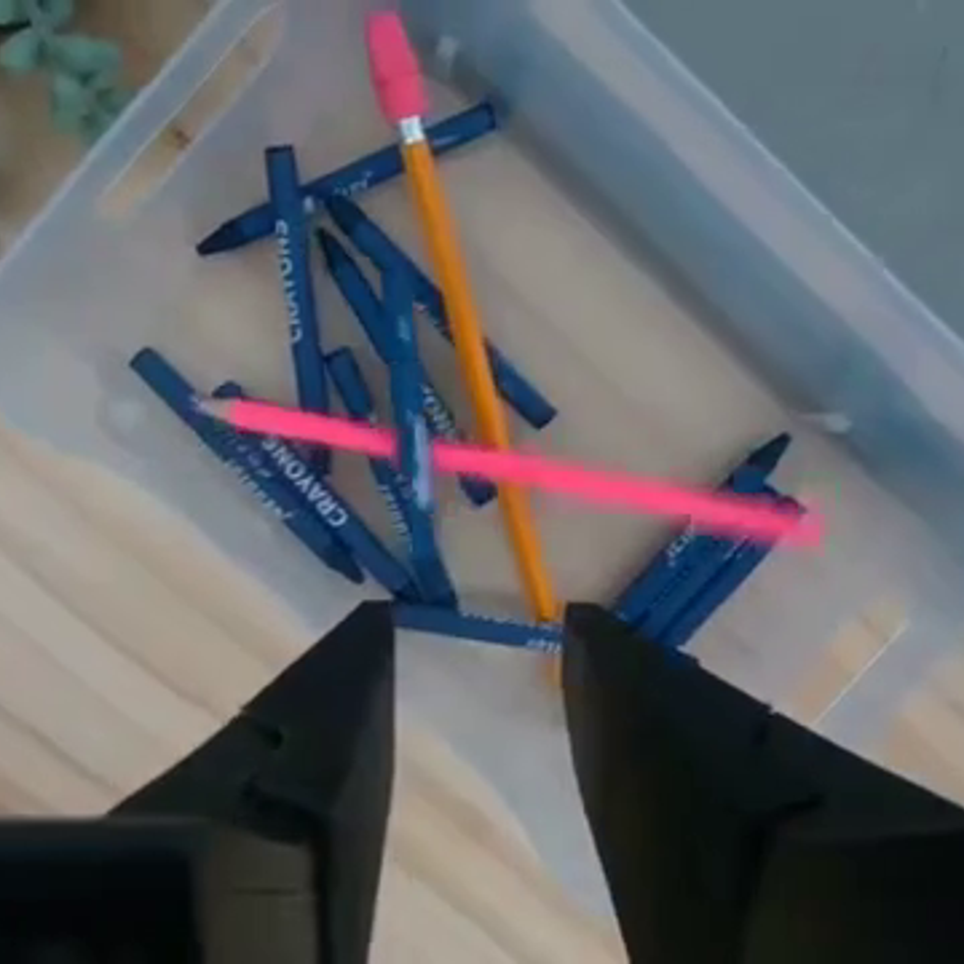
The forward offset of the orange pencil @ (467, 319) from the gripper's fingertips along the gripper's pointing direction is 14 centimeters.
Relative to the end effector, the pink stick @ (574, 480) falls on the right.
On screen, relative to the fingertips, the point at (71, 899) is lower.
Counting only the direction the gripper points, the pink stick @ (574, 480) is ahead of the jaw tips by 13 centimeters.
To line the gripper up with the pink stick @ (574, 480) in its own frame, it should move 4 centimeters to the right and 3 centimeters down.
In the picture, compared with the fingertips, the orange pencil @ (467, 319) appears higher.
